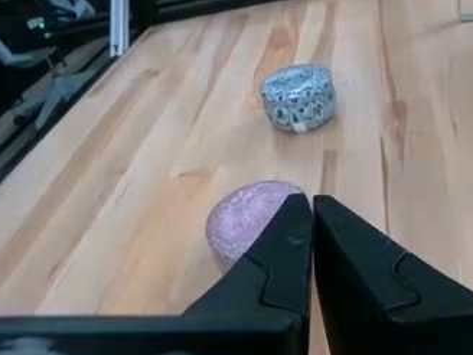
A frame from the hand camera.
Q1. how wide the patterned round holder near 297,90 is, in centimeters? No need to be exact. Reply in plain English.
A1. The patterned round holder near 297,90 is approximately 6 centimeters in width.

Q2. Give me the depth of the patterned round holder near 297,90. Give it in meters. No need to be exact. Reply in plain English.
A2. Measured from the camera, the patterned round holder near 297,90 is 0.37 meters away.

